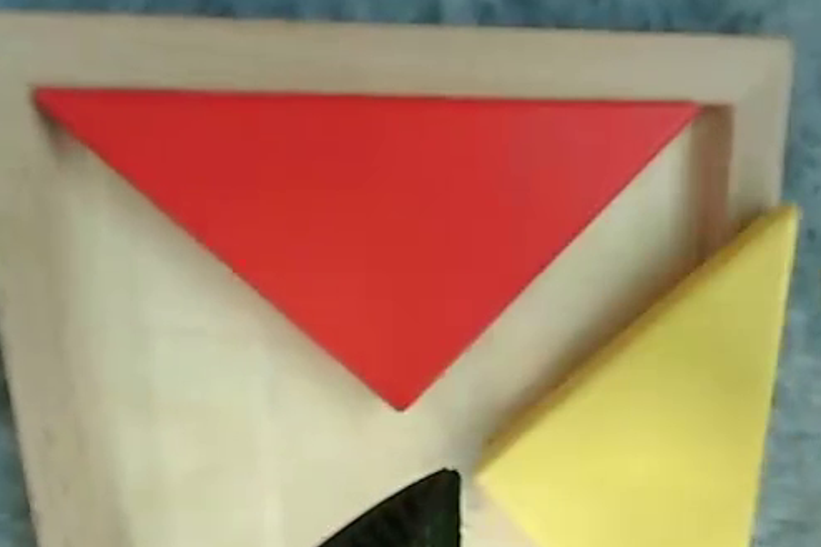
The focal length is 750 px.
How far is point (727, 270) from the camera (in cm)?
12.4
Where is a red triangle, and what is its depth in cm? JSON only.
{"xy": [374, 218], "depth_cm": 11.5}
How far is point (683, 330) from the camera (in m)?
0.127
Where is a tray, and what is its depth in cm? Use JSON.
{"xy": [14, 368], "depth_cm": 11.4}
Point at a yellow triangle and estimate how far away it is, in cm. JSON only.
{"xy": [665, 451], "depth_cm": 13.5}
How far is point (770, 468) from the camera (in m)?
0.152
